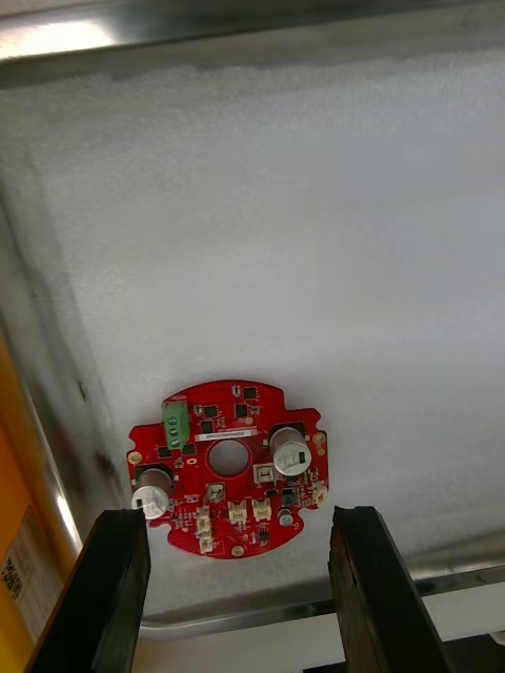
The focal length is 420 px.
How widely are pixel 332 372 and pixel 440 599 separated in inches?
7.05

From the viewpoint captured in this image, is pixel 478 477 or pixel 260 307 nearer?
pixel 260 307

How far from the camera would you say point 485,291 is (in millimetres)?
181

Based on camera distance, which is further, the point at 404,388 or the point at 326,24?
the point at 404,388

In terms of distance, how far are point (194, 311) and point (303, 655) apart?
217mm

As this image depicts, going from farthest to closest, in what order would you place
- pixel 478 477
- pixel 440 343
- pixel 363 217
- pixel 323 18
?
pixel 478 477 > pixel 440 343 > pixel 363 217 > pixel 323 18

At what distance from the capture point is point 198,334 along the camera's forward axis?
17.4cm

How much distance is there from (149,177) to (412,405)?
154 mm

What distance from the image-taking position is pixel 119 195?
0.503ft

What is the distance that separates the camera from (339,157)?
0.514ft

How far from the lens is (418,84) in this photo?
15.1cm

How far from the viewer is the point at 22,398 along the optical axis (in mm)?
164

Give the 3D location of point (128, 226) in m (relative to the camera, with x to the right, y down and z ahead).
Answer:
(-0.043, -0.038, 0.158)

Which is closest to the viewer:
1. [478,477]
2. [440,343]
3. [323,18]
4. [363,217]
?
[323,18]

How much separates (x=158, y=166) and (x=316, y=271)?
74 mm

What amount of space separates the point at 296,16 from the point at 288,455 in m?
0.163

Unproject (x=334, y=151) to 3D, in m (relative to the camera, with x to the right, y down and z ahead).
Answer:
(0.035, -0.066, 0.156)

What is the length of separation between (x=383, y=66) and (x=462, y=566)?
23.3 cm

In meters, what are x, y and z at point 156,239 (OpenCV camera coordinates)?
(-0.033, -0.034, 0.160)

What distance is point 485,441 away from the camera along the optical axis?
0.207m

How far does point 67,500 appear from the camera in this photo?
182 mm

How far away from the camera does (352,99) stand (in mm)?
151

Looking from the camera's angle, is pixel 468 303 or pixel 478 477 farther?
pixel 478 477
